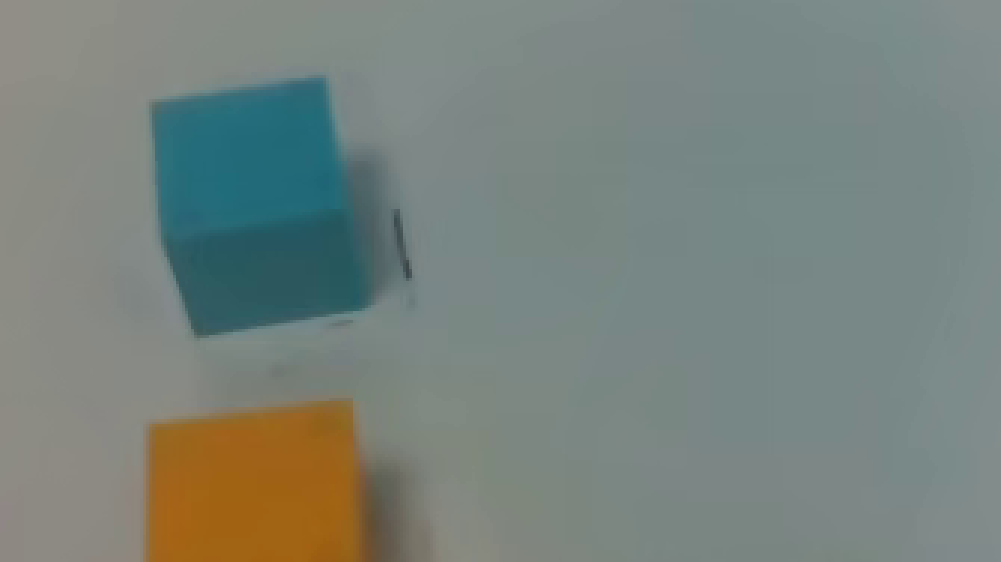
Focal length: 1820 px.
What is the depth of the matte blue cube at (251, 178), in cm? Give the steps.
Actual size ≈ 5.4 cm
Endpoints: (237, 91), (275, 321)
Apparent size = √((275 − 237)² + (321 − 91)²) = 233 px
Depth = focal length × actual size ÷ apparent size = 1820 × 5.4 ÷ 233 = 42.2 cm
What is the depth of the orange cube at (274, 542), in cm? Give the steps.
Actual size ≈ 4.1 cm
Endpoints: (147, 559), (366, 530)
Apparent size = √((366 − 147)² + (559 − 530)²) = 221 px
Depth = focal length × actual size ÷ apparent size = 1820 × 4.1 ÷ 221 = 33.8 cm
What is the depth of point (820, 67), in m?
0.490
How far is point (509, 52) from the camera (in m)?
0.491
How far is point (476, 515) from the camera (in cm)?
40.0
